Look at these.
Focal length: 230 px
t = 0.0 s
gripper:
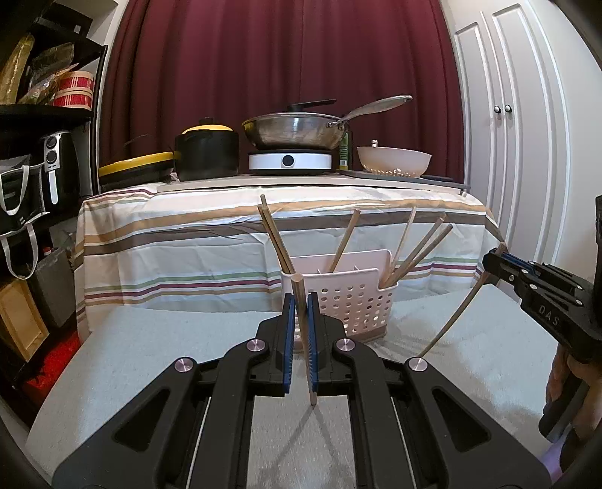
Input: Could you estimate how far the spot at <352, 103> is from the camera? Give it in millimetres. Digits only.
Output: 907
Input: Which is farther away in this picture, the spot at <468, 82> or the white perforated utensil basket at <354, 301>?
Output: spot at <468, 82>
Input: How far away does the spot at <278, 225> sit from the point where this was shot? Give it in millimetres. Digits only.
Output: 504
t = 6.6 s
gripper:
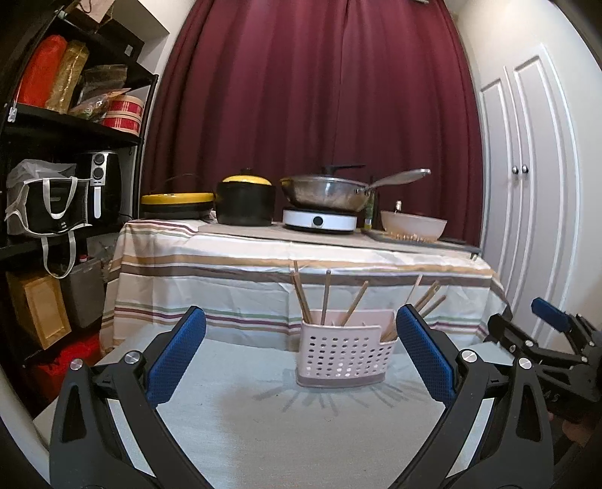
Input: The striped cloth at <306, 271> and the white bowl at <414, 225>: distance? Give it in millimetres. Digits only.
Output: 353
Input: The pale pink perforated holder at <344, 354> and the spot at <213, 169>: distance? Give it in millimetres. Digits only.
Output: 1010
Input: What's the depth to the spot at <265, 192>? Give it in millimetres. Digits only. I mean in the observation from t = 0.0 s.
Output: 528
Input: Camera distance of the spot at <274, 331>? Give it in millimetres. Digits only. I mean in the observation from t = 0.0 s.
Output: 92
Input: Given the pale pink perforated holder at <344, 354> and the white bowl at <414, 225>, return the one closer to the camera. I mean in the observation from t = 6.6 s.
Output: pale pink perforated holder
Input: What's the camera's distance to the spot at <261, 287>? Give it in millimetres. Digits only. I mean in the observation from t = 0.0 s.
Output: 551
